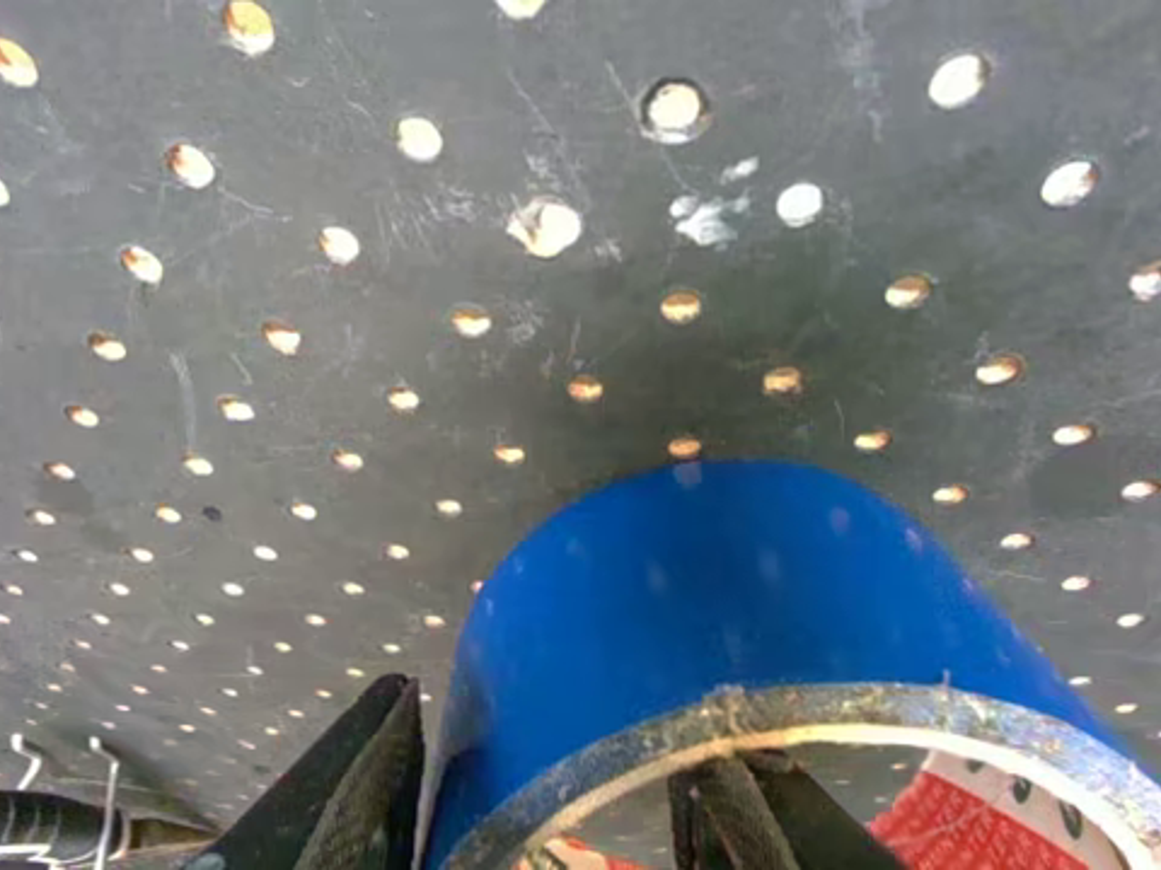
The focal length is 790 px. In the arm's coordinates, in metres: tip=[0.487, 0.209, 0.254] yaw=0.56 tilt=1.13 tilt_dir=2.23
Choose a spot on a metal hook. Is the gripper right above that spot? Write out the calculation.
Metal hook: pixel (27, 750)
Where the gripper would land: (544, 685)
Error right in the image ≈ -0.196 m
Error up in the image ≈ 0.031 m, ignoring height (the point only appears below the landing spot because of the viewpoint)
Image right, in the arm's axes = (cos(yaw), sin(yaw)) = (cos(0.56), sin(0.56)) = (0.847, 0.531)
Image up, in the arm's axes = (-sin(yaw), cos(yaw)) = (-0.531, 0.847)
Move = error right × image right + error up × image up = -0.196 × (0.847, 0.531) + 0.031 × (-0.531, 0.847) = (-0.182, -0.078) m
Goal = tip + move = (0.487, 0.209) + (-0.182, -0.078) = (0.305, 0.131) m
Distance to move = √((-0.182)² + (-0.078)²) = 0.198 m
Lined up (within 0.02 m)? 0.198 ≥ 0.02, so no
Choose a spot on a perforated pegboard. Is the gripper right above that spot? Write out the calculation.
Perforated pegboard: pixel (784, 293)
Where the gripper would land: (544, 685)
Error right in the image ≈ 0.033 m
Error up in the image ≈ 0.035 m
Image right, in the arm's axes = (cos(yaw), sin(yaw)) = (cos(0.56), sin(0.56)) = (0.847, 0.531)
Image up, in the arm's axes = (-sin(yaw), cos(yaw)) = (-0.531, 0.847)
Move = error right × image right + error up × image up = 0.033 × (0.847, 0.531) + 0.035 × (-0.531, 0.847) = (0.009, 0.047) m
Goal = tip + move = (0.487, 0.209) + (0.009, 0.047) = (0.496, 0.256) m
Distance to move = √(0.009² + 0.047²) = 0.048 m
Lined up (within 0.02 m)? 0.048 ≥ 0.02, so no
